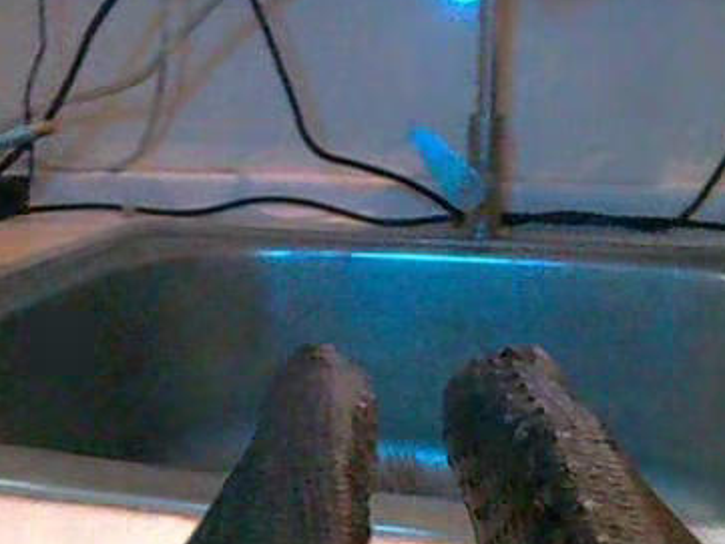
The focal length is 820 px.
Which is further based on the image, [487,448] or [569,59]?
[569,59]

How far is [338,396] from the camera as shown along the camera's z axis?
9.1 cm

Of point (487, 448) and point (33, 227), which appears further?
point (33, 227)

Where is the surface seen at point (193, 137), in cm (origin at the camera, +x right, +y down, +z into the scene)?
(-14.2, -11.1, 68.4)

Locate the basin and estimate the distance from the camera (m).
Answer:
[332, 308], 0.583 m

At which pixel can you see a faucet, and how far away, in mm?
(489, 43), 574 mm

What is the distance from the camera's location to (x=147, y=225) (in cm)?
63.4

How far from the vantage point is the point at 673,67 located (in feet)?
1.934

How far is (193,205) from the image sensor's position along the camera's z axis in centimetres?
68.8

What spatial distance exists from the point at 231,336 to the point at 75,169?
24.4 centimetres

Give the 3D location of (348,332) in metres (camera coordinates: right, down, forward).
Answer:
(-0.011, 0.044, 0.584)

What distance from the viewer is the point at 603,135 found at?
0.616 m

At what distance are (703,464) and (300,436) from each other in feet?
1.651

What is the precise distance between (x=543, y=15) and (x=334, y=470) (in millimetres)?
576

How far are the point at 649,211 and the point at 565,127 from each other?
90 mm

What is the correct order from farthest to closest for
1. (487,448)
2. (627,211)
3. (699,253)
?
(627,211) > (699,253) > (487,448)

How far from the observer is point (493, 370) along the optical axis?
98 millimetres

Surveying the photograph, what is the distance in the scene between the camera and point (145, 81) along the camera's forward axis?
673mm

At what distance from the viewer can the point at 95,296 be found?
0.515m
